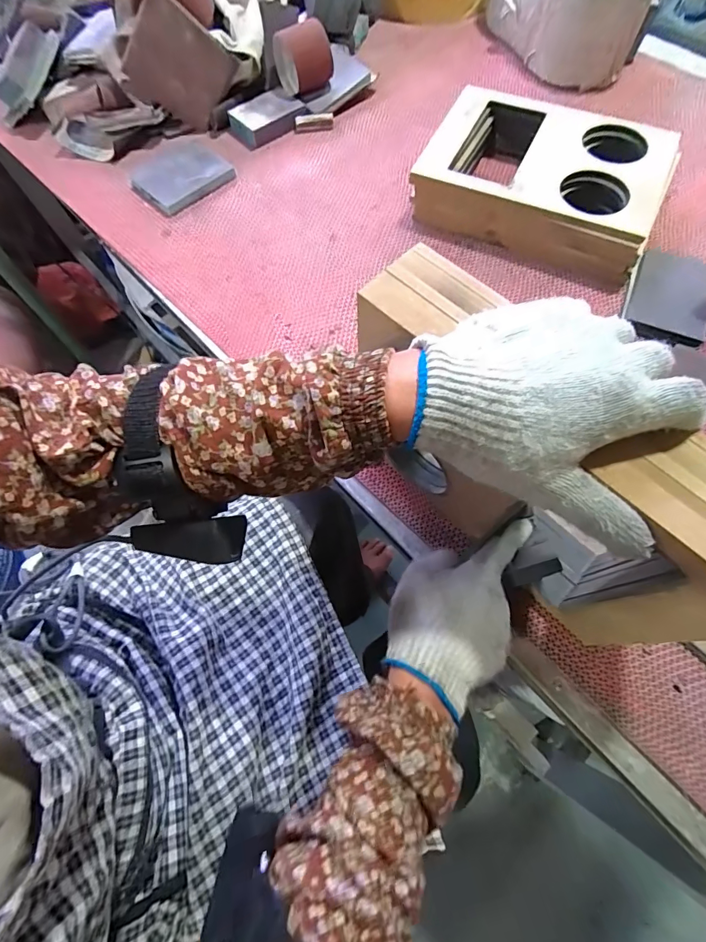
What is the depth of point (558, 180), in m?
0.500
